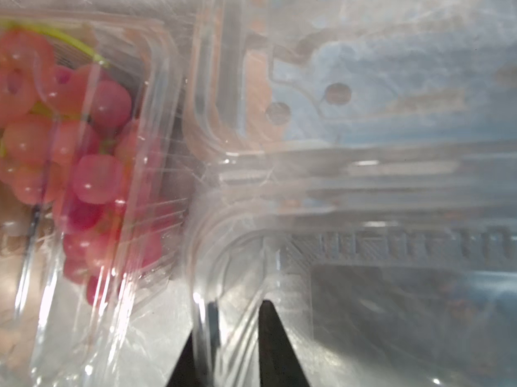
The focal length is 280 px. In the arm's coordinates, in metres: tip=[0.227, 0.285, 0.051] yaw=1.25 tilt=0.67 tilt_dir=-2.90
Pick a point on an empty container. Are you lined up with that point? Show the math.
Empty container: at (407, 181)
Where the gripper would land if lowered straight down: (271, 280)
Gap right in the image ≈ 0.057 m
Gap up in the image ≈ 0.043 m
Image right, in the arm's axes = (cos(yaw), sin(yaw)) = (cos(1.25), sin(1.25)) = (0.315, 0.949)
Image up, in the arm's axes = (-sin(yaw), cos(yaw)) = (-0.949, 0.315)
Move = gap right × image right + gap up × image up = 0.057 × (0.315, 0.949) + 0.043 × (-0.949, 0.315) = (-0.023, 0.068) m
New position = tip + move = (0.227, 0.285) + (-0.023, 0.068) = (0.204, 0.353) m
Distance to move = √((-0.023)² + 0.068²) = 0.072 m
Lined up (within 0.02 m)? 0.072 ≥ 0.02, so no
